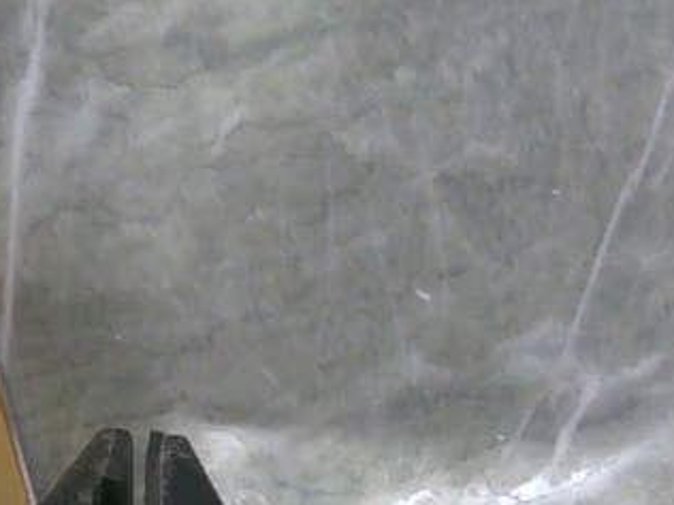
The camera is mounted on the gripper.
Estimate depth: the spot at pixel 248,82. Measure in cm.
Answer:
About 14.6 centimeters.
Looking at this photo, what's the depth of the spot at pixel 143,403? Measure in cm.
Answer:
Roughly 15.8 centimeters.
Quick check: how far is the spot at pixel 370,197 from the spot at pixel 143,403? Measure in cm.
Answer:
I'd say 5.3 centimeters.
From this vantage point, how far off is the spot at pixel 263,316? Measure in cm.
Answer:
Maybe 15.4 centimeters.
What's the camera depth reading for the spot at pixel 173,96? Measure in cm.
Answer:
Estimated at 14.7 centimeters.
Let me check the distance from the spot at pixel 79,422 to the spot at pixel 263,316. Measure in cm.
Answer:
It comes to 3.9 centimeters.
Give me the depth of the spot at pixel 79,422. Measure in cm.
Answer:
That's 16.0 centimeters.
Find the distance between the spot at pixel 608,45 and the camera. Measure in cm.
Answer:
Looks like 14.4 centimeters.
